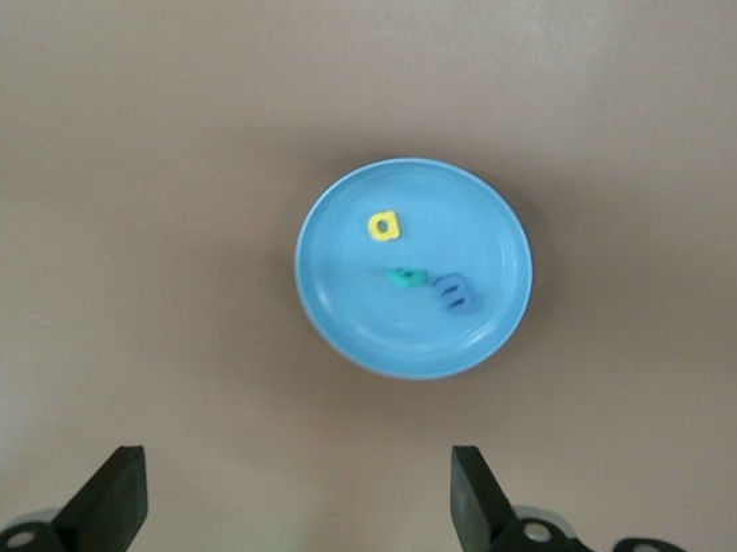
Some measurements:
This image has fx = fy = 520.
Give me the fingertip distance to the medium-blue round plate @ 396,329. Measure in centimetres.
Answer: approximately 31.3 centimetres
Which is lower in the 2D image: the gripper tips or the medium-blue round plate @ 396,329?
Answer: the gripper tips
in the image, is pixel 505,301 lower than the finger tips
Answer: no
